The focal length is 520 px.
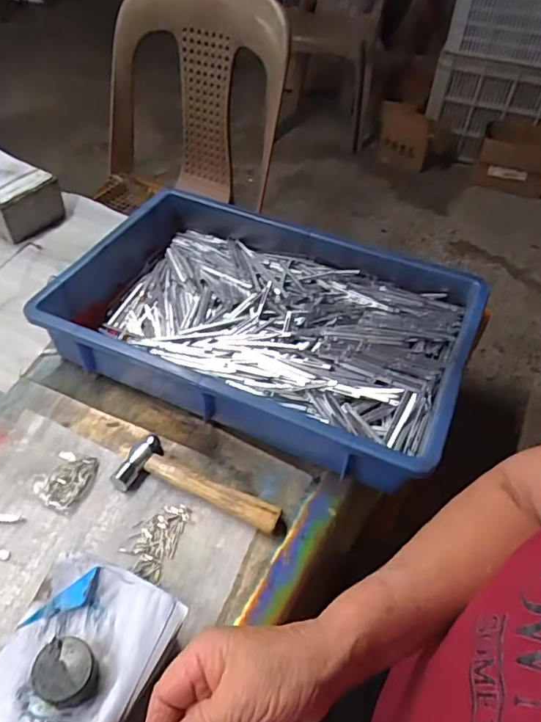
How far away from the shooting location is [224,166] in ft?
3.591

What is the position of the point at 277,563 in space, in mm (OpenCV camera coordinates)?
(6, 176, 440)

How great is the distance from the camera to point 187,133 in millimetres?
1062

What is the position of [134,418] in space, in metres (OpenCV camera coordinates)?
(-0.141, 0.060, 0.530)

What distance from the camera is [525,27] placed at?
136.7cm

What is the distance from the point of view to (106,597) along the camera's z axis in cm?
36.9

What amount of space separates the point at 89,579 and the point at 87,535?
0.077 meters

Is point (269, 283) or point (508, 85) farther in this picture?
point (508, 85)

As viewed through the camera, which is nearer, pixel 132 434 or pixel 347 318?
pixel 132 434

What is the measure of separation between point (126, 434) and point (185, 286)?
0.216 m

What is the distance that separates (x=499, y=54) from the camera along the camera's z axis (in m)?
1.455

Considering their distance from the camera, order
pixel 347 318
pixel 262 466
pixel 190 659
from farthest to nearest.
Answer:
pixel 347 318
pixel 262 466
pixel 190 659

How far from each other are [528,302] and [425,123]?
0.709 m

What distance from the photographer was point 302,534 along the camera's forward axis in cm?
46.2

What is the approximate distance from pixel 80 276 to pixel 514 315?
1131 millimetres

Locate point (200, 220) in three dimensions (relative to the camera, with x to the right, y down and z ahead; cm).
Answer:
(-9.4, -18.6, 69.5)

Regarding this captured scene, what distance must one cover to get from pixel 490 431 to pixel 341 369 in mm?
776

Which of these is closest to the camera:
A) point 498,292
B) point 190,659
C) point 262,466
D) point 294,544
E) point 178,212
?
point 190,659

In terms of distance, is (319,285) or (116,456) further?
(319,285)

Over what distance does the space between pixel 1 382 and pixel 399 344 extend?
1.410 feet

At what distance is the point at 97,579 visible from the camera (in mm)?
373

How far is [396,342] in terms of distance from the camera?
0.556 m

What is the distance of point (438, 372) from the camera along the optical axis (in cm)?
53.6
